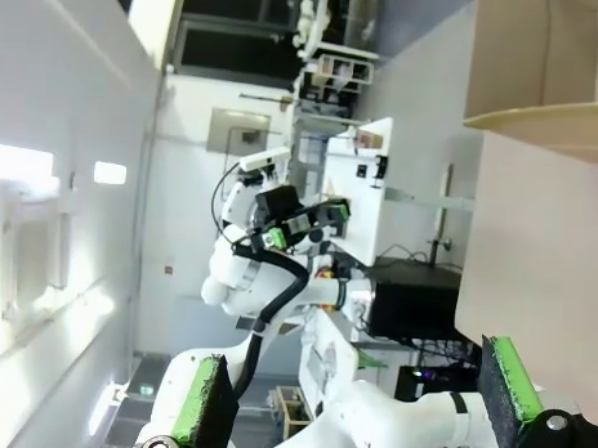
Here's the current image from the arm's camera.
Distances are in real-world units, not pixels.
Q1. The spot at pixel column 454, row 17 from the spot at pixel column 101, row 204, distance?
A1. Approximately 3.19 meters

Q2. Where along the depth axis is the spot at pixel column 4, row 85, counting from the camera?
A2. Approximately 2.03 meters

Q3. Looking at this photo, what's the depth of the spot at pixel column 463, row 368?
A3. Approximately 2.04 meters

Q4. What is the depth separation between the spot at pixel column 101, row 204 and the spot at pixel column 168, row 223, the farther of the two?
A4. Approximately 1.50 meters

